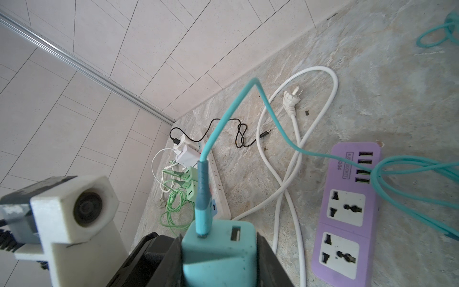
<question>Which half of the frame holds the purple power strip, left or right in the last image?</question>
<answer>Right.</answer>
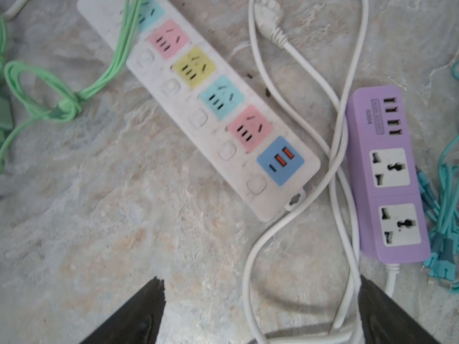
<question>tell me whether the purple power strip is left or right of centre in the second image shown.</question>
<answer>Right.</answer>
